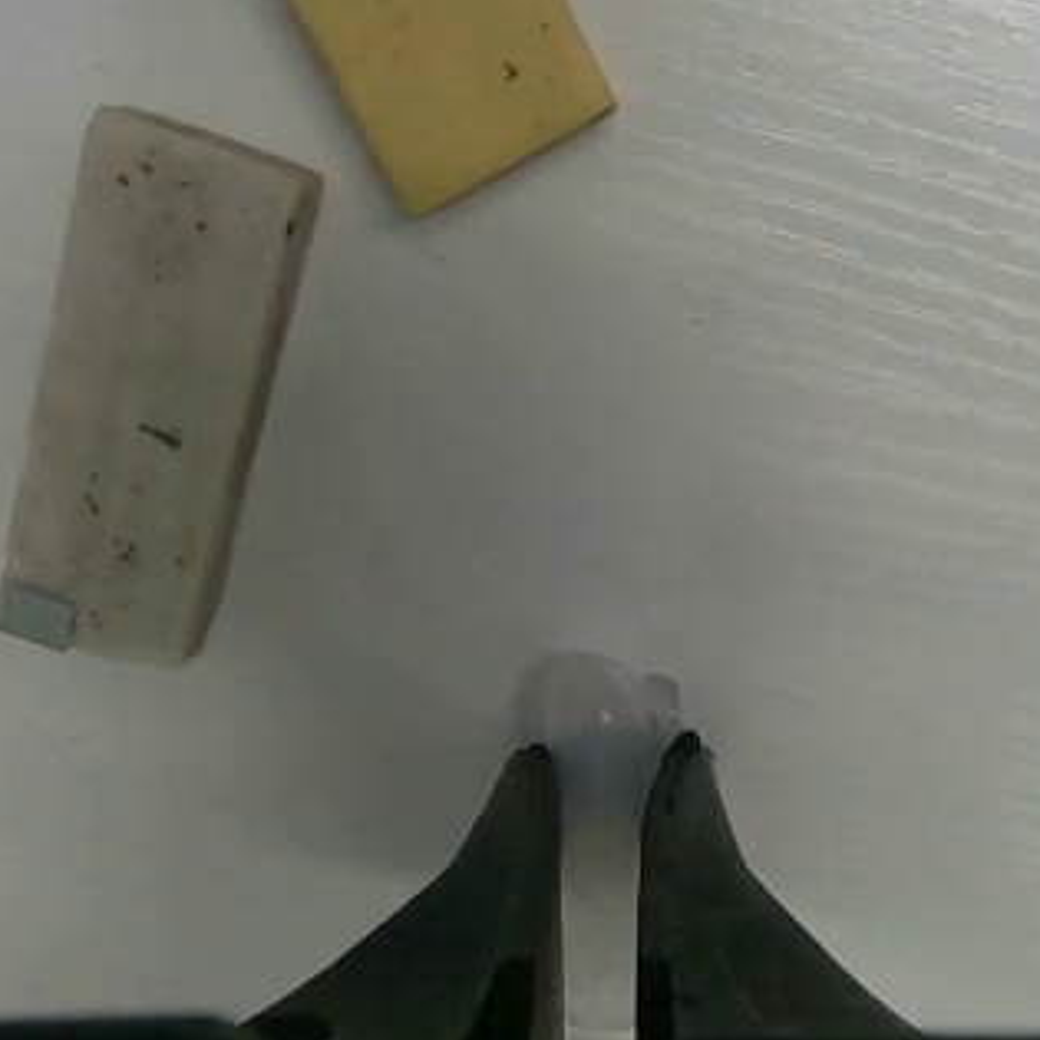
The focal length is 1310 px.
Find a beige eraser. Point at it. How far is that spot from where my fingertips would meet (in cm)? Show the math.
Where the fingertips would meet: pixel (617, 782), depth ≈ 14.9 cm
Beige eraser: pixel (189, 222), depth ≈ 12.3 cm
Forward = object depth − fingertip depth = 12.3 − 14.9 = -2.6 cm
Right of the fingertips ≈ -4.0 cm
Down from the fingertips ≈ -5.6 cm
Distance = √(forward² + right² + down²) = √((-2.6)² + (-4.0)² + (-5.6)²) = 7.4 cm
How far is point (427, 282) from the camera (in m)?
0.14
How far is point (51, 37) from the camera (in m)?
0.13
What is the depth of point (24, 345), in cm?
13.7
